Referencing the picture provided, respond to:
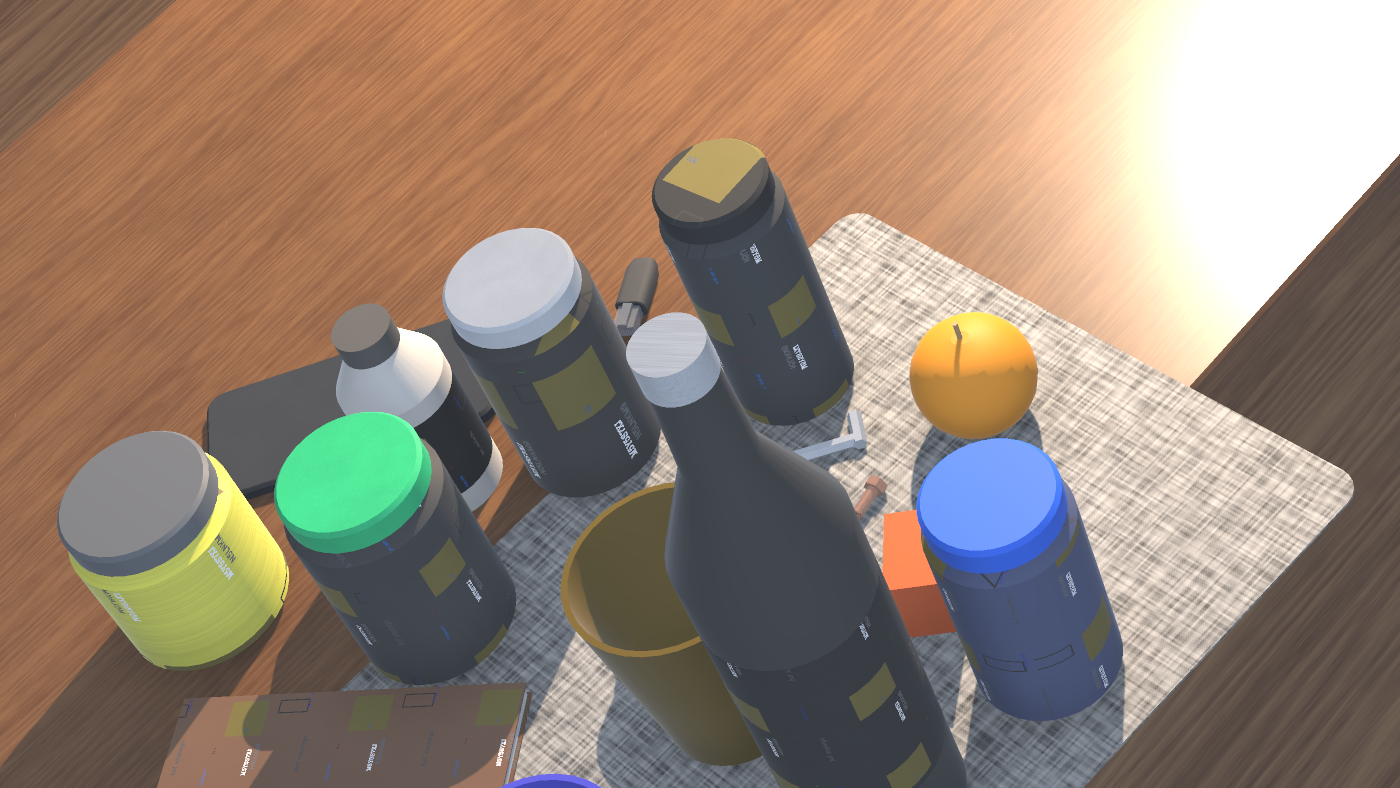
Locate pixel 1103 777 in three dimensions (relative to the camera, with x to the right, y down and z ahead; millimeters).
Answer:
(296, 281, 2026)

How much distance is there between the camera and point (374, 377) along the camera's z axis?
1.312m

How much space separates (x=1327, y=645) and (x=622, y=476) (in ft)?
2.853

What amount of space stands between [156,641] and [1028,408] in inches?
17.12

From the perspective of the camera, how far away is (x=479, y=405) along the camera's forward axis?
1.410 metres

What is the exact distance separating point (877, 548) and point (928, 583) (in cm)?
7.2

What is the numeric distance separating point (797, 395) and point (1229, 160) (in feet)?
0.821

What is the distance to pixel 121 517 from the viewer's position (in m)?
1.312

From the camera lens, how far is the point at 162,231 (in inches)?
62.57

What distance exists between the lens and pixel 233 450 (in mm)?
1444

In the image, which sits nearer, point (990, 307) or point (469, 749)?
point (469, 749)

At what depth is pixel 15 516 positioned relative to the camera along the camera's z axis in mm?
1474

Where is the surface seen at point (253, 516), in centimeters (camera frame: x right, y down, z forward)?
(-21.8, 6.0, 135.2)

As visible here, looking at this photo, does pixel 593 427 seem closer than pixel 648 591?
No

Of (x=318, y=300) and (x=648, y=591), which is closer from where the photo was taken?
(x=648, y=591)

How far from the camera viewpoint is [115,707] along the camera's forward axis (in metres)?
1.365

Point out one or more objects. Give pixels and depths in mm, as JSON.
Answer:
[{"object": "jar", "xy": [172, 550], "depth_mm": 1300}, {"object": "plug", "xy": [635, 294], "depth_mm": 1421}]

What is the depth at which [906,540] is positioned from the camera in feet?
4.038
